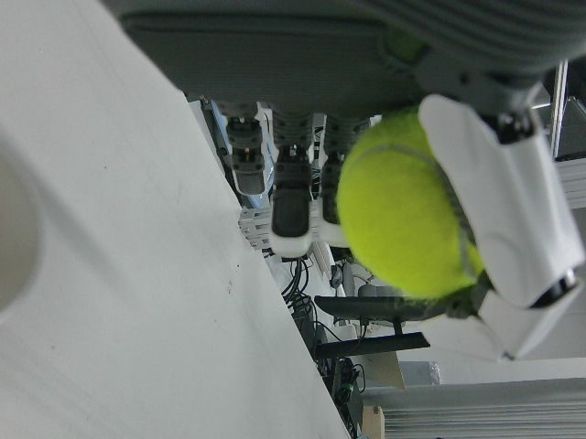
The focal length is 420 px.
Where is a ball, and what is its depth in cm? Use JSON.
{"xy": [399, 223], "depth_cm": 11.0}
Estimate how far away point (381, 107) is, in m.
0.10
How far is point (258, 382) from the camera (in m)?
0.66
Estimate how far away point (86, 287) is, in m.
0.35
